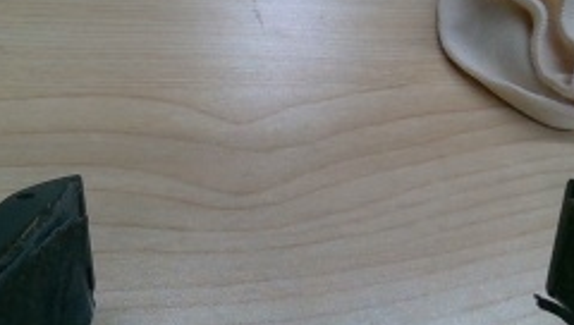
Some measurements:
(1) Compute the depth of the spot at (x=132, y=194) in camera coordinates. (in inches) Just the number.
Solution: 5
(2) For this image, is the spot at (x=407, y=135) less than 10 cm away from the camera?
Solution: No
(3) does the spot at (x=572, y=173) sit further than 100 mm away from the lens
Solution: Yes
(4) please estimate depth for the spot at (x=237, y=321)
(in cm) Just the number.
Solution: 11
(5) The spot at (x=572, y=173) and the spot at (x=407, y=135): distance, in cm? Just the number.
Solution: 5
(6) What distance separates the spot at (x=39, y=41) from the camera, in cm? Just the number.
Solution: 16
